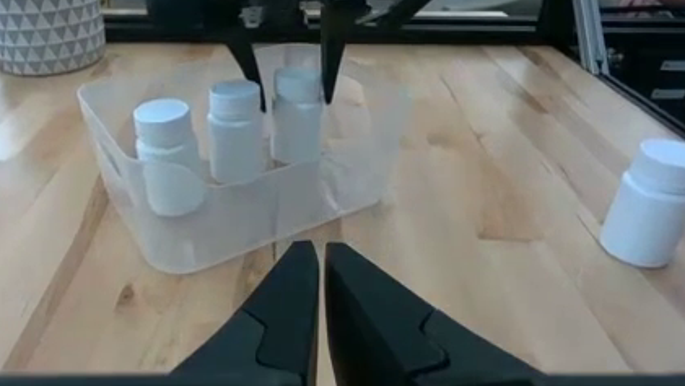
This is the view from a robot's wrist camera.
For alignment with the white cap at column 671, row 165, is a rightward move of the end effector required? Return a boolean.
true
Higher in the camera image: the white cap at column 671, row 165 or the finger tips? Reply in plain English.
In the camera image, the white cap at column 671, row 165 appears higher than the finger tips.
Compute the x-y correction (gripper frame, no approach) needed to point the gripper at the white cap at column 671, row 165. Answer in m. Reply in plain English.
It's 0.213 meters right and 0.040 meters down in the gripper's frame.
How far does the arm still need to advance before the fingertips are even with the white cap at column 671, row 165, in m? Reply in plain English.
The white cap at column 671, row 165 is 0.182 meters ahead.
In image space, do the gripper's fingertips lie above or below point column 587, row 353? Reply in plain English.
The gripper's fingertips appear above point column 587, row 353 in the image.
